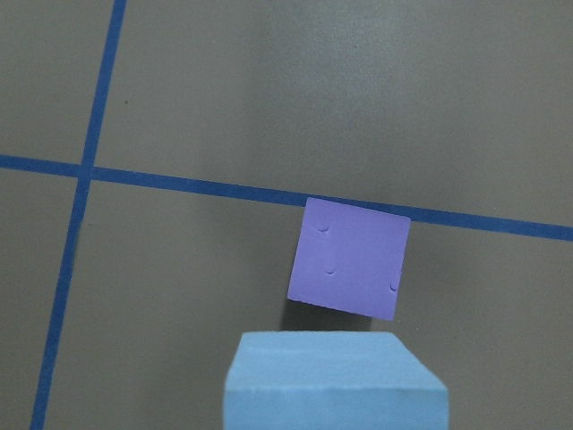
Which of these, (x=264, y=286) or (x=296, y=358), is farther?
(x=264, y=286)

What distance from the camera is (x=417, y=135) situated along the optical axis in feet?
0.986

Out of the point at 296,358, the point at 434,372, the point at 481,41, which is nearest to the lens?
the point at 296,358

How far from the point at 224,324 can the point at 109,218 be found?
0.115m

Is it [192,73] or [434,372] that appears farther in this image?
[192,73]

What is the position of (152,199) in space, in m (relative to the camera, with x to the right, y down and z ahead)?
(-0.099, -0.010, 0.305)

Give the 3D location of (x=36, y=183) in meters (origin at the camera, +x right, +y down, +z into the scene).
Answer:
(-0.189, -0.023, 0.310)

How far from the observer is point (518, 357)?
28.3cm

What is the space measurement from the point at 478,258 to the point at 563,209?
0.230 ft

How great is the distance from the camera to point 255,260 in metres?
0.297

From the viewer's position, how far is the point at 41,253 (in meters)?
0.305

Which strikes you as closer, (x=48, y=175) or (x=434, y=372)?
(x=434, y=372)

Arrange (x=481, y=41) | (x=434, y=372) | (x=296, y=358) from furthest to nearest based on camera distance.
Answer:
1. (x=481, y=41)
2. (x=434, y=372)
3. (x=296, y=358)

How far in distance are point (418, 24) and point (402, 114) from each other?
70 mm

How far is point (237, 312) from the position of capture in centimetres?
29.4

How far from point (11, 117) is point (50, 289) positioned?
136 millimetres

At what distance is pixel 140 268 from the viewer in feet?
0.985

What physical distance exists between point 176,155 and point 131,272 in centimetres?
9.2

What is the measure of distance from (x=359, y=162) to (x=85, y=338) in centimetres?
23.5

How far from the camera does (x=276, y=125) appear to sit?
1.003ft

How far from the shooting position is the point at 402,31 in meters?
0.309

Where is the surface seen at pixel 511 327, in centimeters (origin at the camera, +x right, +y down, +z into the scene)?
(15.5, 7.9, 28.5)

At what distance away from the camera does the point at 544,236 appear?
29.0cm
